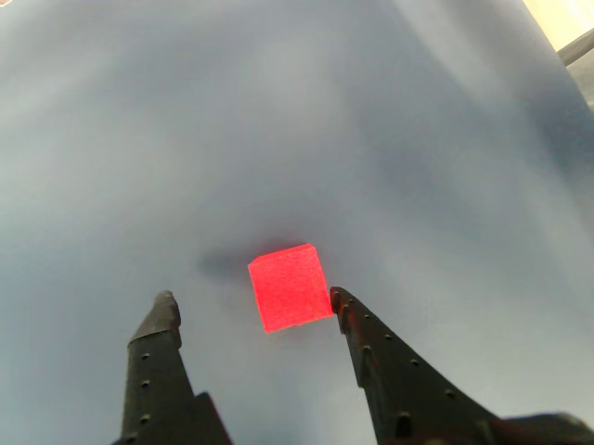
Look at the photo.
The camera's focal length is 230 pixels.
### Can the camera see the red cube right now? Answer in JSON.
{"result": true}

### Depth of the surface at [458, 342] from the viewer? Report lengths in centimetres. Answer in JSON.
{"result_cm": 16.3}

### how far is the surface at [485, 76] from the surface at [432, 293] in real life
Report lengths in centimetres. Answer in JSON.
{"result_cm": 17.5}

